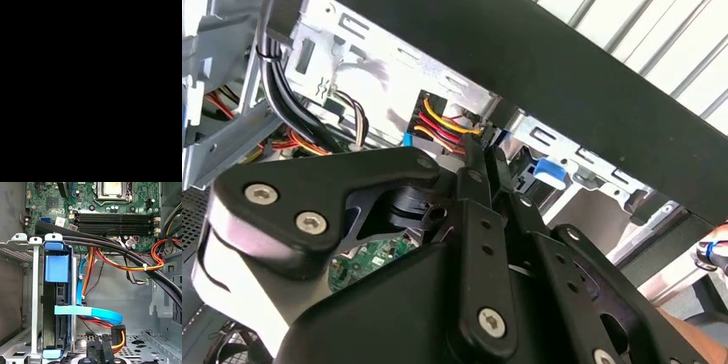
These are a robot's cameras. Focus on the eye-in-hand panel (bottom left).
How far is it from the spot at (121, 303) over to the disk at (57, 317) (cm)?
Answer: 18.0
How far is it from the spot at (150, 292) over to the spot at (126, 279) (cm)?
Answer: 5.1
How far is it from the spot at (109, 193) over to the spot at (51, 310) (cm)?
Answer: 24.4
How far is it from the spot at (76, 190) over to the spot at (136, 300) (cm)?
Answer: 23.1
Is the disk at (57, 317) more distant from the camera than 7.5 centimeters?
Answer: Yes.
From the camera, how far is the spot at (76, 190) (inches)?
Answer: 12.9
